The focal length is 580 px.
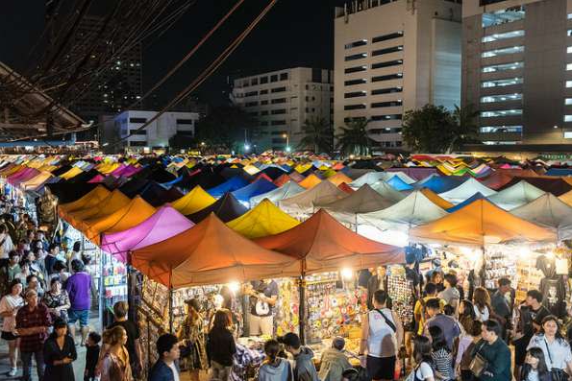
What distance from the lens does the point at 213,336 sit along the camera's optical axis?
6.83m

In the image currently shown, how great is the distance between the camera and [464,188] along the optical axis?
589 inches

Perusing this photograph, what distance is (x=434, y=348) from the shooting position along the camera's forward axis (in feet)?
20.0

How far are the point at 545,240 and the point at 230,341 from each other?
19.0ft

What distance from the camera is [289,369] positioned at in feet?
18.1

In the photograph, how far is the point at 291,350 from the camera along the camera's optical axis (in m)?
5.77

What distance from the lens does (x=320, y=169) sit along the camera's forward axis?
2445 cm

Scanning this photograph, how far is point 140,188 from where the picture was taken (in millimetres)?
15636

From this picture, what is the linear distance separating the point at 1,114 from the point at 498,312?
285 inches

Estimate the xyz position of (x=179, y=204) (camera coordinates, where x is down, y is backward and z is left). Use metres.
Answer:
(0.32, -13.03, 2.39)

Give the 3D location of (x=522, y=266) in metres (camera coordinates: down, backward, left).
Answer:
(1.56, -11.94, -4.85)

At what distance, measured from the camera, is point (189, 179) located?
62.8 ft

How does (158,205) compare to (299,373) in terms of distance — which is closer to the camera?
(299,373)

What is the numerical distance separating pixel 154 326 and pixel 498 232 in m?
5.67

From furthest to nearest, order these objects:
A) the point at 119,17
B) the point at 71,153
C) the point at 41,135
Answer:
1. the point at 71,153
2. the point at 41,135
3. the point at 119,17

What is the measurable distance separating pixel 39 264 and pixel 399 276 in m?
7.21

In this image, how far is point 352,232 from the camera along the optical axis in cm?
883

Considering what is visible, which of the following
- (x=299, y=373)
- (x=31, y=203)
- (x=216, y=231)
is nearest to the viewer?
(x=299, y=373)

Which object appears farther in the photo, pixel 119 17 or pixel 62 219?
pixel 62 219

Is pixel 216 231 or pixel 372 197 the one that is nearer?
pixel 216 231

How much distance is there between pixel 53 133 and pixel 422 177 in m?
17.1

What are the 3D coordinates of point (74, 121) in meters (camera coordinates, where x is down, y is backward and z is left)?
(-0.79, -6.67, 2.42)

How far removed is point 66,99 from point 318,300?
546 centimetres
